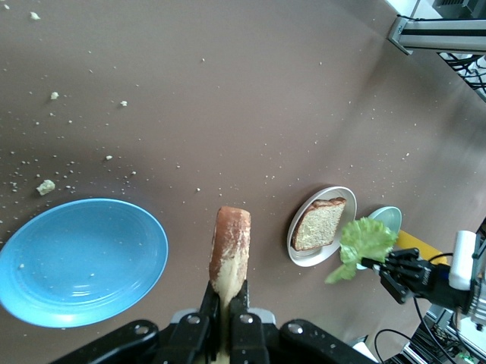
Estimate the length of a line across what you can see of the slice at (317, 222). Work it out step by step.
Real size ≈ 11.0 cm
Opposite edges: (309, 249), (325, 200)
Size in pixels = √((325 - 309)² + (249 - 200)²) = 52 px
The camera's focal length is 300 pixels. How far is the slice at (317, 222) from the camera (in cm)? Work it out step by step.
Depth = focal length · real size / size in pixels = 300 · 11.0 / 52 = 63.5 cm
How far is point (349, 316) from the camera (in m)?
0.964
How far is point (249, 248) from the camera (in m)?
0.563
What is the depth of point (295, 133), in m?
0.501
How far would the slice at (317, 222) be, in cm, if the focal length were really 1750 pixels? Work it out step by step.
Depth = focal length · real size / size in pixels = 1750 · 11.0 / 52 = 370.2 cm
